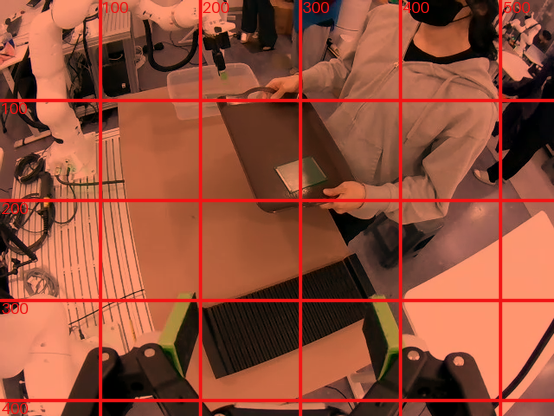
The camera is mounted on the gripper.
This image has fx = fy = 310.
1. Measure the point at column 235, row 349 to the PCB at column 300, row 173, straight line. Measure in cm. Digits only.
47.2
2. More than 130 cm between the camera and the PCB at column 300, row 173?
no
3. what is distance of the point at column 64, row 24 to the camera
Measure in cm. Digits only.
58.0
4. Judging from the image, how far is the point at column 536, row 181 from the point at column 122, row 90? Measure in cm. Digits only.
444.7
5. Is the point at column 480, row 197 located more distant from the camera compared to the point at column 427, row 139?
yes
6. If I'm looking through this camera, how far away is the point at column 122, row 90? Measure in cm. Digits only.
203.0
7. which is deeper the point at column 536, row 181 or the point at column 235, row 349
point at column 536, row 181
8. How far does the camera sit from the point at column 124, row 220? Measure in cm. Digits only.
97.8
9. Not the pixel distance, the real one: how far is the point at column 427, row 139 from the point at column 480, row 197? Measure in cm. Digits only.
230.5
